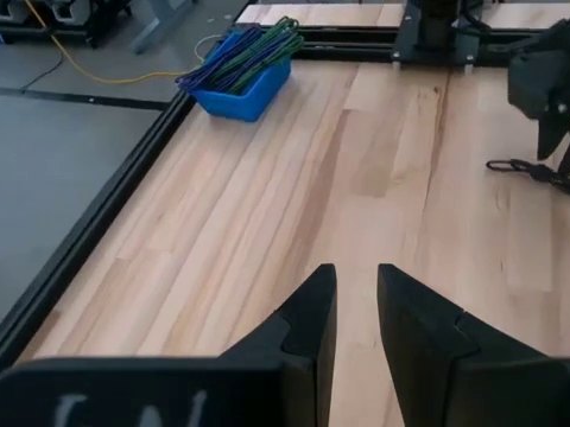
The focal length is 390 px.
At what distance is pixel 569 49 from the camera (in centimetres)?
32.5

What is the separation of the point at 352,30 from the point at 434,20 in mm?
154

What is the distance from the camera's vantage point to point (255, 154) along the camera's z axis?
544mm

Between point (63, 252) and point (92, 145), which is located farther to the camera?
point (92, 145)

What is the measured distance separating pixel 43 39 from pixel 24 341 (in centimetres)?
318.9

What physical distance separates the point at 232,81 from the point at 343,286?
0.35 metres

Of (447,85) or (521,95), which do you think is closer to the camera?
(521,95)

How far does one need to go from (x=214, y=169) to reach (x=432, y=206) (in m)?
0.30

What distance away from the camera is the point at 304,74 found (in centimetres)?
63.1

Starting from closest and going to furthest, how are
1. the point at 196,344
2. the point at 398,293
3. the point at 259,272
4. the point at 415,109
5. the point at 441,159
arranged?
the point at 398,293 < the point at 196,344 < the point at 259,272 < the point at 441,159 < the point at 415,109

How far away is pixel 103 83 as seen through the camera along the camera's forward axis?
245.7 cm

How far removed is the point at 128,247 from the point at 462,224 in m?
0.40

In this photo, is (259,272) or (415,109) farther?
(415,109)

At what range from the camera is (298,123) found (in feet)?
1.85

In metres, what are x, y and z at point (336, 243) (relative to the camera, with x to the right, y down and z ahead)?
(0.059, 0.034, 0.430)

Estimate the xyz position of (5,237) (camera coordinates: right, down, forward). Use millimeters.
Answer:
(-1240, 109, 1833)

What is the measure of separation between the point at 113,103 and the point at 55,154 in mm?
425

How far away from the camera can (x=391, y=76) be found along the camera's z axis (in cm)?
58.3

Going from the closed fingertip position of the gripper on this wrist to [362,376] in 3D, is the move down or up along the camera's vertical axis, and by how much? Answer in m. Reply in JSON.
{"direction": "down", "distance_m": 0.128}

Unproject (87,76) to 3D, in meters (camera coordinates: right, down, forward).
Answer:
(-1.236, -0.864, 2.548)

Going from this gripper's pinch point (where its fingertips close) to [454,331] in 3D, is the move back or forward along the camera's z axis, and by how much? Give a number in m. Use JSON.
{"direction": "back", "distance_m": 0.043}

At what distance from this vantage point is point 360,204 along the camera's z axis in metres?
0.45

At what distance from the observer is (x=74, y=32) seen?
2714 mm

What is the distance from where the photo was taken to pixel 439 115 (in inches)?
20.09

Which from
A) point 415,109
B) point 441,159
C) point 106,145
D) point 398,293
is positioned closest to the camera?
point 398,293

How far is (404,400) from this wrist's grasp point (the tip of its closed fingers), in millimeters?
34

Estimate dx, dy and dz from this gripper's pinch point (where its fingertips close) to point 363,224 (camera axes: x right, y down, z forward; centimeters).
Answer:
(7.0, -0.7, 32.9)
